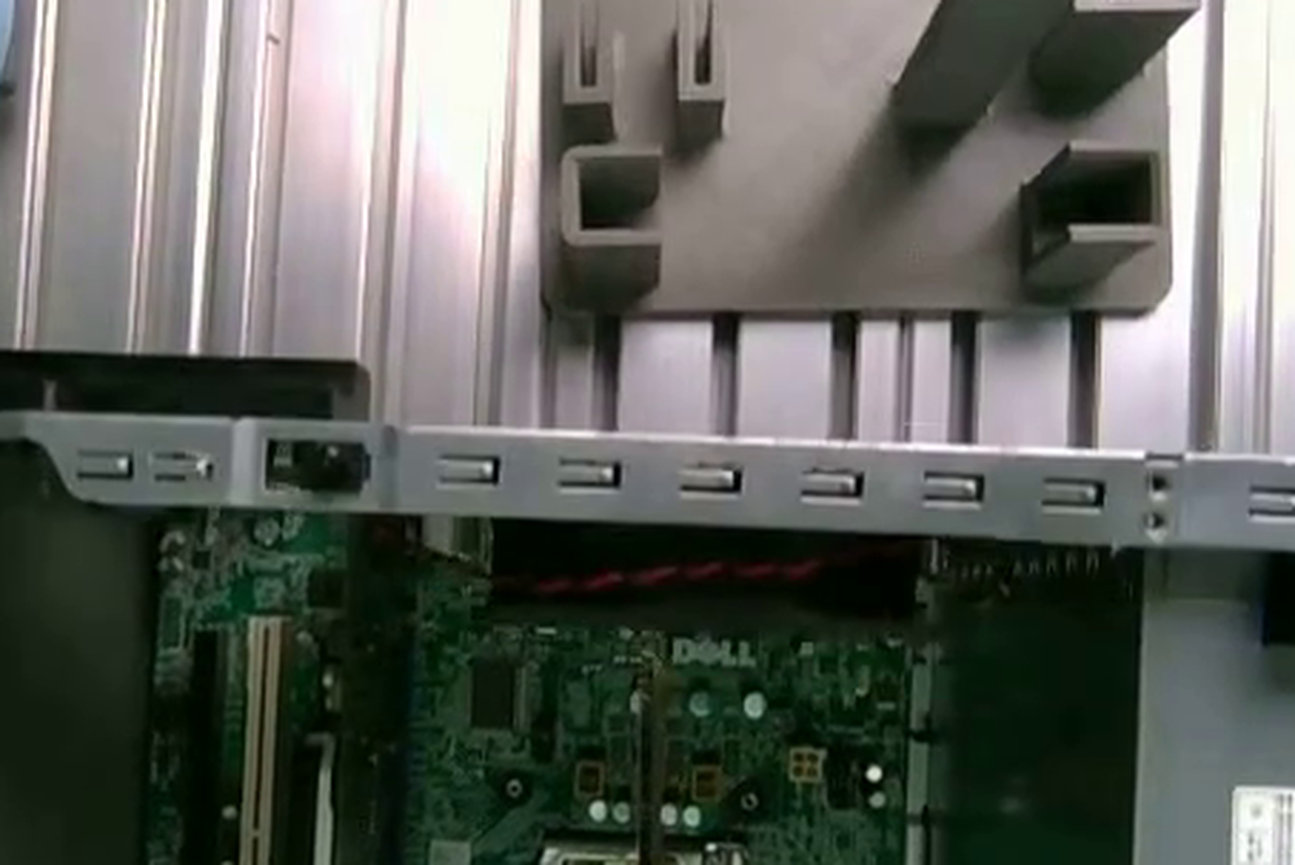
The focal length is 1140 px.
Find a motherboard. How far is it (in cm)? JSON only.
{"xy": [486, 803], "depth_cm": 36.4}
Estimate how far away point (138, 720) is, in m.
0.36
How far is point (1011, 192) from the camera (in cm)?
37.1
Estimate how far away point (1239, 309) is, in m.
0.37
